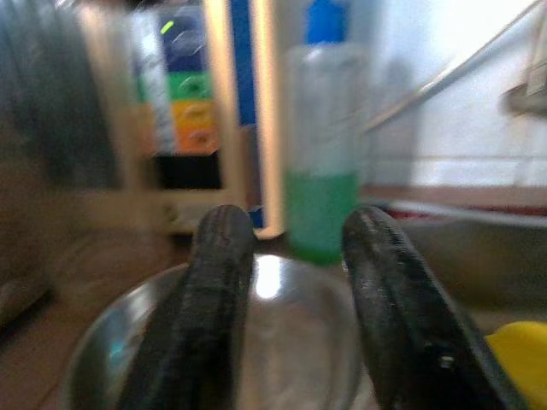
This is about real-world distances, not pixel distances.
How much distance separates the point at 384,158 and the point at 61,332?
374mm

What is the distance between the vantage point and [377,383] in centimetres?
7.0

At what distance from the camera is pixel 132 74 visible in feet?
0.79

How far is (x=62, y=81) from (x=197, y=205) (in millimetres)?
128

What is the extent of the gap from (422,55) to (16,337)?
0.45 metres

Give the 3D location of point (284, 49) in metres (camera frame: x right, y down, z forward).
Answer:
(0.007, -0.114, 0.243)

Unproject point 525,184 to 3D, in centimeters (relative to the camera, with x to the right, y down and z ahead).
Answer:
(31.5, -3.1, 42.6)

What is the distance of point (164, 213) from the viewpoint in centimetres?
28.0

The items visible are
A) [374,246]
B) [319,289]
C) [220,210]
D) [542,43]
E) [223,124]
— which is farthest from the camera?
[542,43]

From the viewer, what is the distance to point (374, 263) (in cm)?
7.7

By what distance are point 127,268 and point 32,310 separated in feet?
0.22

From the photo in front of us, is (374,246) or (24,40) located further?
(24,40)

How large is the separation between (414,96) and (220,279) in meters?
0.40

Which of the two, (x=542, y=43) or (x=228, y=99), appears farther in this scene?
(x=542, y=43)

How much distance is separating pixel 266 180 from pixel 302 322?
4.48 inches

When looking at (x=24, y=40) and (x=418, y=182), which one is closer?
(x=24, y=40)

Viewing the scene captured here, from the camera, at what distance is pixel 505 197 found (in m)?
0.40

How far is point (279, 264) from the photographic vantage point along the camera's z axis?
24.4cm

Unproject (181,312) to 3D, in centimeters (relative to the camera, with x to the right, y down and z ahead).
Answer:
(-1.6, 1.8, 5.9)

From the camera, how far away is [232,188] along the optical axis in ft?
0.92

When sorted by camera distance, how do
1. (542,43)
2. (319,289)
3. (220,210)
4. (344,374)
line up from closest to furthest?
1. (220,210)
2. (344,374)
3. (319,289)
4. (542,43)

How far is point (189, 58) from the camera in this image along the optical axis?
24.3 centimetres

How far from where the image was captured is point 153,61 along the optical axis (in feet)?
0.81
